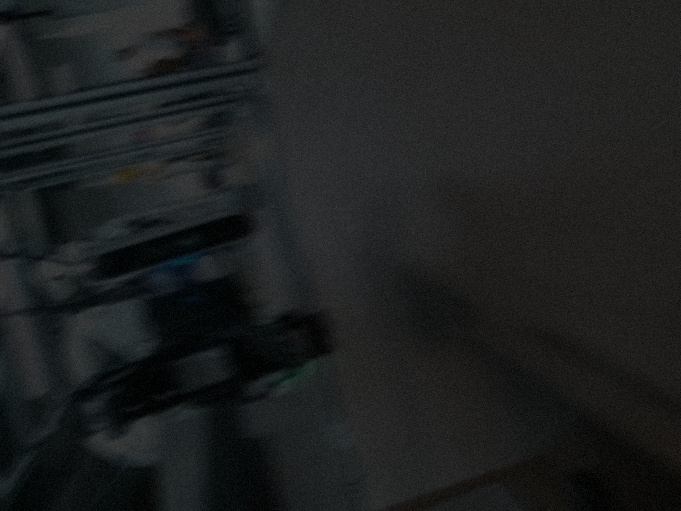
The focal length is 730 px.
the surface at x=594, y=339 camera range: 0.295m
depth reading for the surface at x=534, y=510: 0.365m
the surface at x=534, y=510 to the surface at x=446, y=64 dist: 0.239m
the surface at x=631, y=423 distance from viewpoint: 0.279m
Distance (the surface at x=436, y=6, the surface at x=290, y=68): 0.623m
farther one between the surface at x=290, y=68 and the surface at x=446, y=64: the surface at x=290, y=68
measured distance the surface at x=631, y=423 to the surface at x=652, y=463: 0.016m
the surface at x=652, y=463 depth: 0.271m
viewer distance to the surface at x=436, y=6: 0.380m
